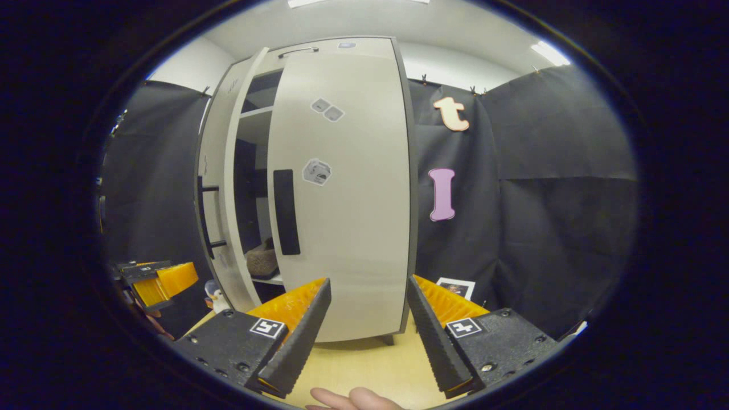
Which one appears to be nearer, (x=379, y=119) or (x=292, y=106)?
(x=292, y=106)

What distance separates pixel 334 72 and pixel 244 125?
1.086 ft

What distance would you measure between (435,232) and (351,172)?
3.169 ft

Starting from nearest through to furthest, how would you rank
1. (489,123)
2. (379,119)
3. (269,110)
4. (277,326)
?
1. (277,326)
2. (379,119)
3. (269,110)
4. (489,123)

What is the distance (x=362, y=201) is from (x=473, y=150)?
3.467 feet

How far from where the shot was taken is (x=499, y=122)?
0.80 meters

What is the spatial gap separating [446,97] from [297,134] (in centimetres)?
119.6

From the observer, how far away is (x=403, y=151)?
0.31m

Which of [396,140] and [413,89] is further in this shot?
[413,89]

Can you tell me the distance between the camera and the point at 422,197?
106.1 cm

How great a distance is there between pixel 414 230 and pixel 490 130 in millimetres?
1138

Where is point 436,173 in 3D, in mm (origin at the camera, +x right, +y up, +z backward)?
(428, 246, -1024)

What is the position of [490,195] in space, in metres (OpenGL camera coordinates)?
(0.828, 0.108, -1.002)

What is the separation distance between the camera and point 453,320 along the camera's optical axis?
0.07 m

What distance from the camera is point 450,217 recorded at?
1.07m

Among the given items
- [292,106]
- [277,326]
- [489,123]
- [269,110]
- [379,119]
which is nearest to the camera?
[277,326]

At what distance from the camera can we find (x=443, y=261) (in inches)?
44.46

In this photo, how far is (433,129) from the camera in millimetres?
990

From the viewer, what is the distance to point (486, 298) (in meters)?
1.13

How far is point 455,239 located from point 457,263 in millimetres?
213

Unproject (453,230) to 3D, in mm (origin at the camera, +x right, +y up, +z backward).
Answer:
(575, -158, -1088)

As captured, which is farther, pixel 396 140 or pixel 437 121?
pixel 437 121

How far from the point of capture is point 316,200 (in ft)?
0.89
